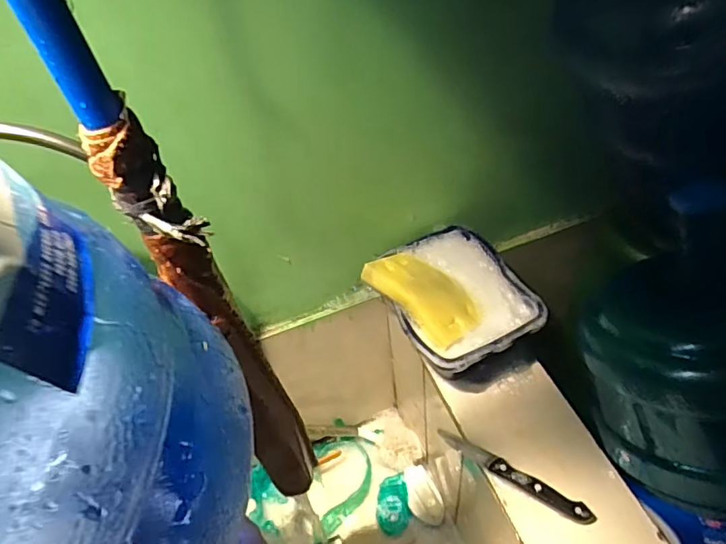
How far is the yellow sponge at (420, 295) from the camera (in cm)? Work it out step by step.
Edges: (380, 258), (464, 336)
Actual size parallel to the image plane ≈ 14.5 cm
Apparent size = sqrt((464 - 380)^2 + (336 - 258)^2) = 115 px
Focal length ≈ 530 px
Distance = focal length * actual size / apparent size = 530 * 14.5 / 115 = 66.8 cm
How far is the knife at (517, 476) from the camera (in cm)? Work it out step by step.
Edges: (438, 433), (596, 520)
Actual size parallel to the image plane ≈ 20.2 cm
Apparent size = sqrt((596 - 438)^2 + (520 - 433)^2) = 180 px
Distance = focal length * actual size / apparent size = 530 * 20.2 / 180 = 59.5 cm
